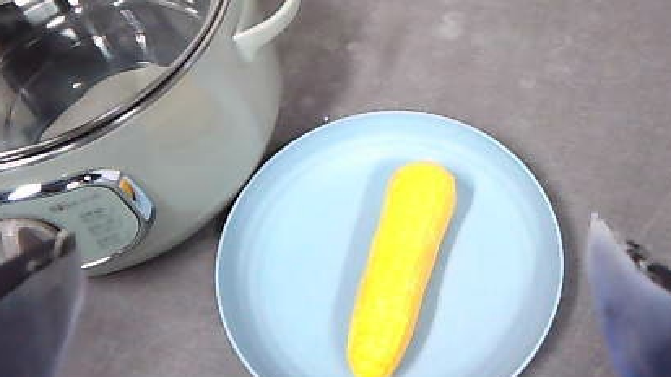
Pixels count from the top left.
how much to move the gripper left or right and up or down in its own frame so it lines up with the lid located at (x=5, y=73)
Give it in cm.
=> 23.1 centimeters to the left, 8.8 centimeters down
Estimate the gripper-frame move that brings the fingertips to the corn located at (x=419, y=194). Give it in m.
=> 0.046 meters to the right, 0.126 meters down, 0.263 meters forward
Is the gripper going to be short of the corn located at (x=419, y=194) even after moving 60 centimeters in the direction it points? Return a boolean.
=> false
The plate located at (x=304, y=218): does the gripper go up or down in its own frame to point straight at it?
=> down
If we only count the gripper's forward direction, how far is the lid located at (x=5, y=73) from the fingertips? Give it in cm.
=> approx. 37.0 centimeters
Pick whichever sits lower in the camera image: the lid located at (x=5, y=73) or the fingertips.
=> the fingertips
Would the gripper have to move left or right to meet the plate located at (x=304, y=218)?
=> left
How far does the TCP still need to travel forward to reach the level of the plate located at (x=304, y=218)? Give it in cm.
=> approx. 29.4 centimeters
